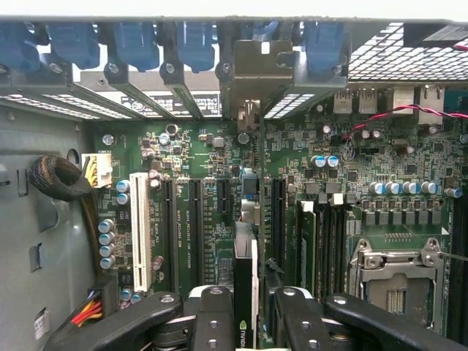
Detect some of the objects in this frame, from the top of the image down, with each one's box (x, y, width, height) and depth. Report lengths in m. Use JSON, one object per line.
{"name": "blue plastic latch", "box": [252, 21, 27, 21], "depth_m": 0.095}
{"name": "blue plastic latch", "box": [0, 22, 41, 51], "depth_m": 0.092}
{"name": "blue plastic latch", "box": [177, 22, 37, 51], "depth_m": 0.094}
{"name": "blue plastic latch", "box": [114, 22, 45, 50], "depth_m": 0.091}
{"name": "blue plastic latch", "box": [303, 22, 41, 52], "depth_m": 0.091}
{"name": "blue plastic latch", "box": [47, 23, 53, 46], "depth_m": 0.091}
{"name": "green computer motherboard", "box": [94, 108, 374, 225], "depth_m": 0.220}
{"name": "blue silver capacitor", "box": [311, 156, 15, 11], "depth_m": 0.211}
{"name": "blue silver capacitor", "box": [325, 156, 14, 12], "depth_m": 0.211}
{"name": "white PCI slot", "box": [129, 173, 22, 119], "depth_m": 0.205}
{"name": "black PCI slot", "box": [188, 179, 17, 107], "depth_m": 0.219}
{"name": "black PCI slot", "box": [271, 179, 16, 89], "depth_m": 0.215}
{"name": "black PCI slot", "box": [216, 179, 15, 35], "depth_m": 0.215}
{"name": "black PCI slot", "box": [161, 180, 18, 113], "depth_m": 0.213}
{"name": "blue silver capacitor", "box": [116, 180, 14, 13], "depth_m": 0.209}
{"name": "blue silver capacitor", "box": [116, 193, 13, 12], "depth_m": 0.210}
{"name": "black PCI slot", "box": [447, 196, 21, 150], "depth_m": 0.229}
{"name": "blue silver capacitor", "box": [98, 219, 16, 14], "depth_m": 0.213}
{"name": "blue silver capacitor", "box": [98, 232, 17, 13], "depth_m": 0.212}
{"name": "blue silver capacitor", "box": [99, 244, 16, 13], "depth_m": 0.213}

